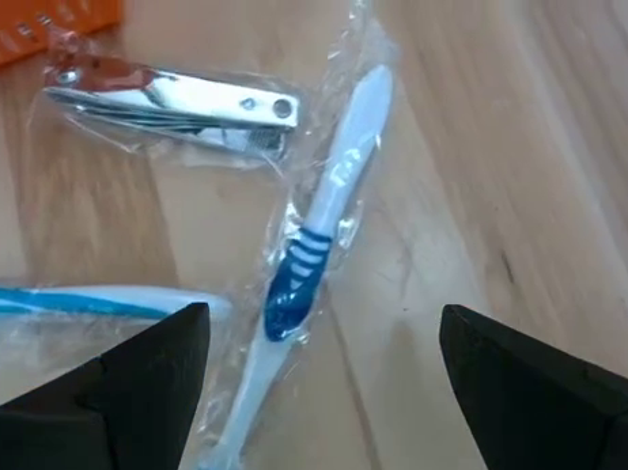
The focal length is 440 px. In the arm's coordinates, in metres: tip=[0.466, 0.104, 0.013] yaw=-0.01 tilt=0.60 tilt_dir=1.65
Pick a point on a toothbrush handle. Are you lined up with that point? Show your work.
Toothbrush handle: pixel (267, 355)
Spot straight below the gripper: (324, 325)
Offset right in the picture ≈ -0.016 m
Offset up in the picture ≈ -0.008 m
Picture right, in the arm's axes = (cos(yaw), sin(yaw)) = (cos(-0.01), sin(-0.01)) = (1.000, -0.010)
Picture up, in the arm's axes = (-sin(yaw), cos(yaw)) = (0.010, 1.000)
Move = offset right * picture right + offset up * picture up = -0.016 * (1.000, -0.010) + (-0.008) * (0.010, 1.000) = (-0.016, -0.008) m
New position = tip + move = (0.466, 0.104) + (-0.016, -0.008) = (0.450, 0.096) m
Length of the move = sqrt((-0.016)^2 + (-0.008)^2) = 0.018 m
Lined up (within 0.02 m)? 0.018 < 0.02, so yes
